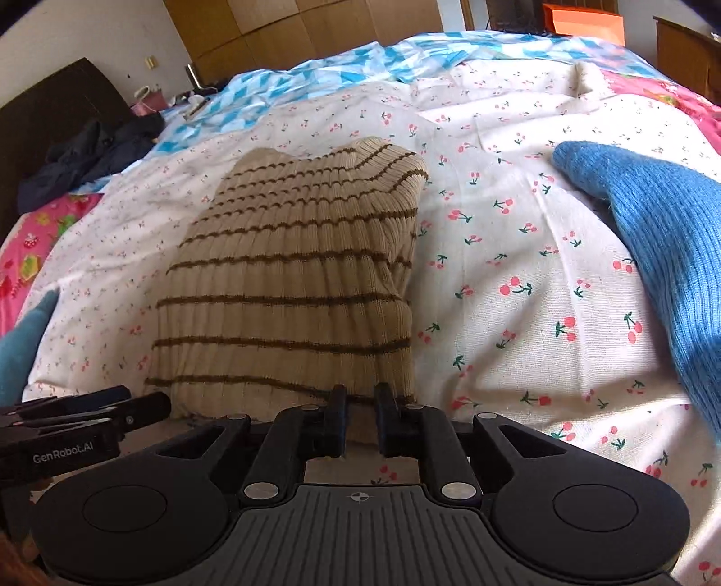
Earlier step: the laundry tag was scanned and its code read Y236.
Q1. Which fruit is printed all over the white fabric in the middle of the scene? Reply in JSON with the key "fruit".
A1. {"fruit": "cherries"}

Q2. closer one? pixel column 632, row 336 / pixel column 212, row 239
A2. Pixel column 632, row 336.

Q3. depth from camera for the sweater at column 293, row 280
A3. 7.4 inches.

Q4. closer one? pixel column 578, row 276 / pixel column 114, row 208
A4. Pixel column 578, row 276.

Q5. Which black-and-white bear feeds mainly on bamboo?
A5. The giant panda

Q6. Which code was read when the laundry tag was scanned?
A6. The laundry tag's code was read as Y236.

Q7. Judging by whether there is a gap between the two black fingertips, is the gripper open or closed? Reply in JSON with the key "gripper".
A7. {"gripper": "open"}

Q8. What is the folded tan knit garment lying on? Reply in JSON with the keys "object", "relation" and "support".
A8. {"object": "folded tan knit garment", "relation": "on", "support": "white printed bed sheet"}

